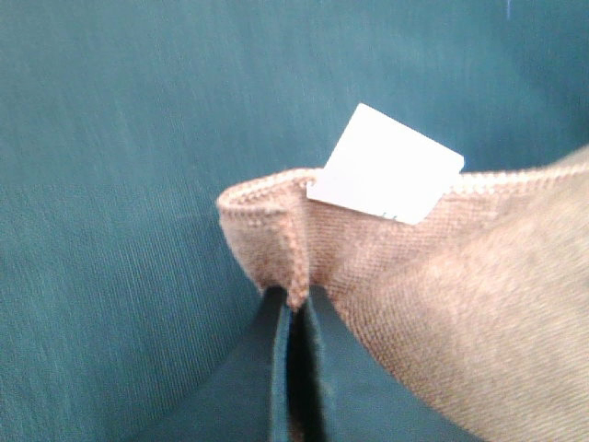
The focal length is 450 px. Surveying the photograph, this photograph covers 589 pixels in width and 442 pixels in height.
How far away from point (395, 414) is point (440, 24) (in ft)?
0.895

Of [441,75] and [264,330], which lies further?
[441,75]

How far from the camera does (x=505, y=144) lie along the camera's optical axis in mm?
244

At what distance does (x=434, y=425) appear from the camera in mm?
62

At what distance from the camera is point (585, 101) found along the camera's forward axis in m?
0.258

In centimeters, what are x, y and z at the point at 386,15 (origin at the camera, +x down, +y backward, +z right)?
(-11.7, -28.9, 5.9)

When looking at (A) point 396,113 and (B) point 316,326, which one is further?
(A) point 396,113

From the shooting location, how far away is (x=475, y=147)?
0.796 ft

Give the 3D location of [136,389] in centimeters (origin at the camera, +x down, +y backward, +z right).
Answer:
(7.6, -18.5, -6.3)

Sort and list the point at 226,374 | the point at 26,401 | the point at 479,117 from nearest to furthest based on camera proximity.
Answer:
the point at 226,374 < the point at 26,401 < the point at 479,117

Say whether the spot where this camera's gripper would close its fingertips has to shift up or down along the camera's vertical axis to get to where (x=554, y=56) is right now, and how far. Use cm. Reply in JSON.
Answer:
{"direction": "up", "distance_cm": 11.8}

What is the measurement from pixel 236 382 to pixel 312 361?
1.8cm

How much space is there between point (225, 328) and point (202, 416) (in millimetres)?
136

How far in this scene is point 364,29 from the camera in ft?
0.925

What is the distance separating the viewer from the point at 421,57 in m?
0.272

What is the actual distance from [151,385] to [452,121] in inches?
7.79

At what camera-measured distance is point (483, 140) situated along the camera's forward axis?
0.803 ft

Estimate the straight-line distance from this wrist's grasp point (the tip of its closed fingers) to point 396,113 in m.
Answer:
0.164

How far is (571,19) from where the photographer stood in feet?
0.948

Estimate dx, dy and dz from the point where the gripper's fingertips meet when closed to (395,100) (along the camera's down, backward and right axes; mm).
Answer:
(-88, -135, 58)

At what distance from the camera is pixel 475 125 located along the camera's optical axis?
24.9 cm

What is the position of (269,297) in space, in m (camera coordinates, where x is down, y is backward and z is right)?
(0.023, -0.108, -0.006)

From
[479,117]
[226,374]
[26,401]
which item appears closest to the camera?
[226,374]

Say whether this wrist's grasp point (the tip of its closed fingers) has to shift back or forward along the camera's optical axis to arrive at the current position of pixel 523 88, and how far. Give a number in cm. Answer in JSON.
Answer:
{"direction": "forward", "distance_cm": 14.2}

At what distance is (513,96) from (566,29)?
7.0 centimetres

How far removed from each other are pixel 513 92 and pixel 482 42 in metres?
0.040

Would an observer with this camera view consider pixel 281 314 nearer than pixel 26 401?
Yes
